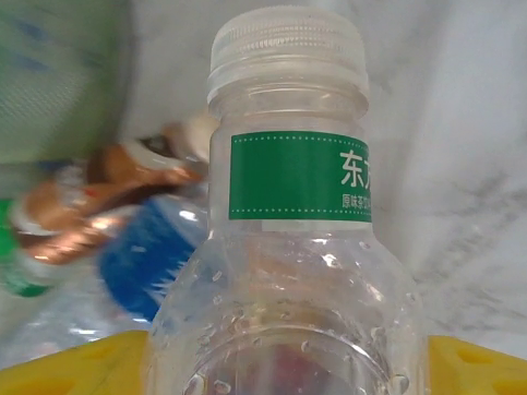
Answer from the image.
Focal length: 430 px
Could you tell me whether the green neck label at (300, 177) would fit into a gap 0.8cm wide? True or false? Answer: False
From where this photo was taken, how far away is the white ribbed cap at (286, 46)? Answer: 0.093m.
